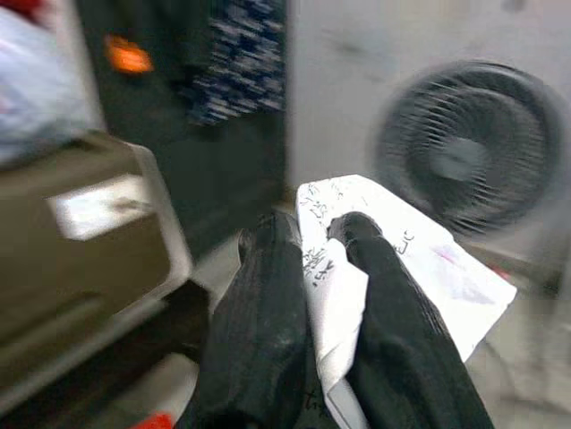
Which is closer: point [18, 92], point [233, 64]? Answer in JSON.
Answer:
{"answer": "point [18, 92]"}
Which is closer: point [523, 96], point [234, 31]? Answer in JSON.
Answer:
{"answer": "point [523, 96]"}
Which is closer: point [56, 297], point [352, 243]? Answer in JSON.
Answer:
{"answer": "point [352, 243]"}
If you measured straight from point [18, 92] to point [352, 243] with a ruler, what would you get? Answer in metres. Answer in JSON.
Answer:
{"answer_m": 0.560}
